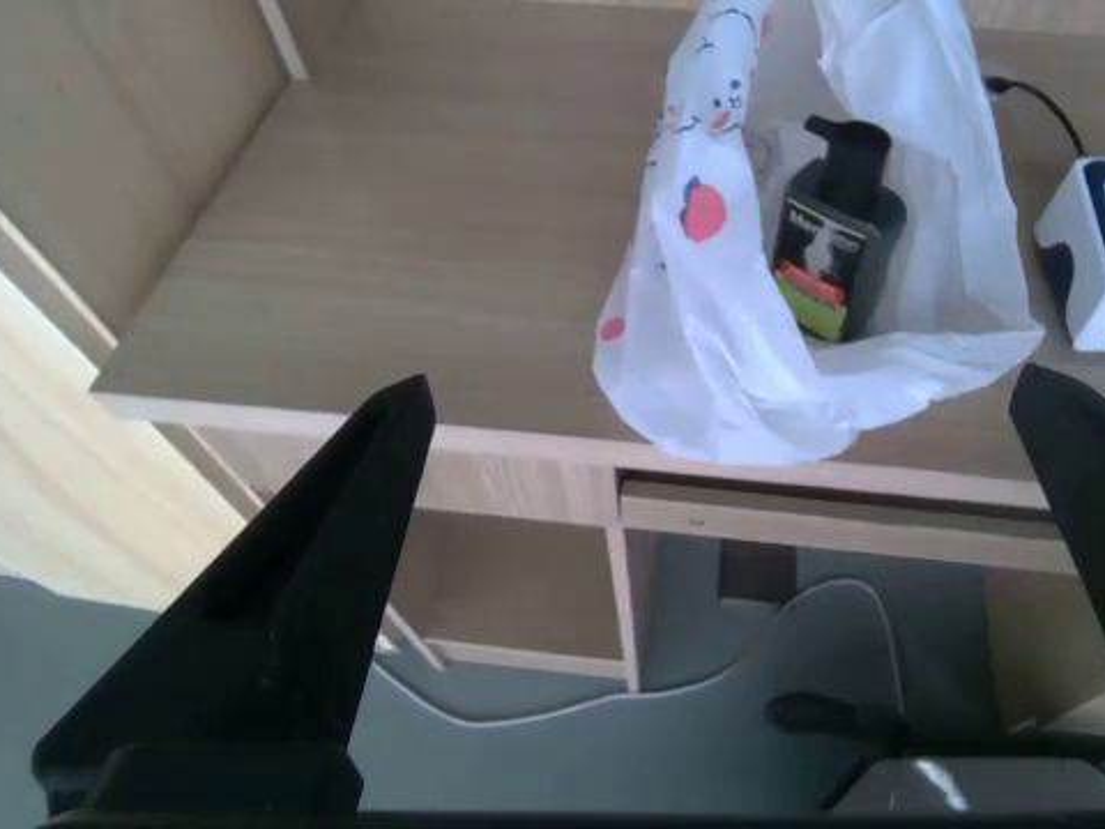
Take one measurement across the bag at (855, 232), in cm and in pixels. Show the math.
Physical size ≈ 23.4 cm
Edges: (636, 232), (1016, 232)
Size in pixels = 1016 - 636 = 380 px
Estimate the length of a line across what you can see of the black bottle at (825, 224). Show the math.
Physical size ≈ 6.6 cm
Edges: (780, 212), (895, 245)
Size in pixels = √((895 - 780)² + (245 - 212)²) = 120 px
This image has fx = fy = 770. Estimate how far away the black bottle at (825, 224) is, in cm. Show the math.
Distance = focal length × physical size / size in pixels = 770 × 6.6 / 120 = 42.4 cm
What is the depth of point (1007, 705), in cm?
102.8
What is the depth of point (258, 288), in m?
0.51
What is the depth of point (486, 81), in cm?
64.7
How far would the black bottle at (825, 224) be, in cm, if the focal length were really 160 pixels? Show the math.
Distance = focal length × physical size / size in pixels = 160 × 6.6 / 120 = 8.8 cm
